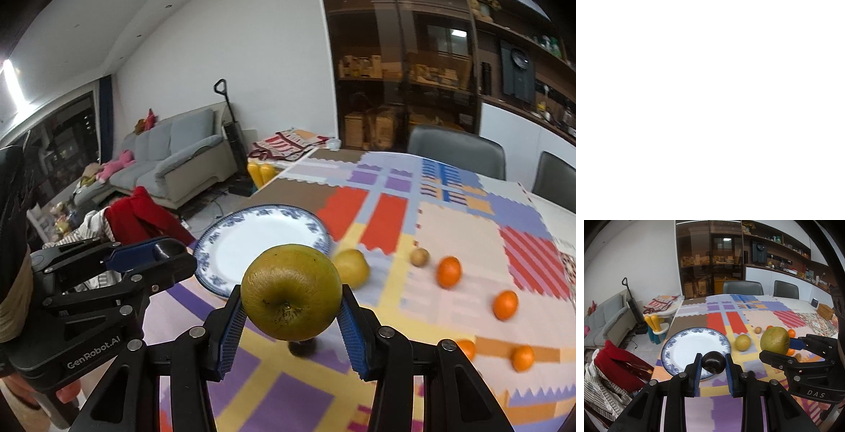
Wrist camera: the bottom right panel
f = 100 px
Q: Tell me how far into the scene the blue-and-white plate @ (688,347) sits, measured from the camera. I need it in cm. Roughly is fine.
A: Approx. 31 cm
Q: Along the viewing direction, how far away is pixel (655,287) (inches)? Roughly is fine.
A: Approx. 54 in
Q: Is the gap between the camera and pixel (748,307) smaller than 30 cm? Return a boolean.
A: False
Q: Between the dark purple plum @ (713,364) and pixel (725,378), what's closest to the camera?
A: The dark purple plum @ (713,364)
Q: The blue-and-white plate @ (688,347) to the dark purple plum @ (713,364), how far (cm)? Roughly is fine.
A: Approx. 22 cm
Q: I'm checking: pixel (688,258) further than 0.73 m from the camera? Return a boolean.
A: True
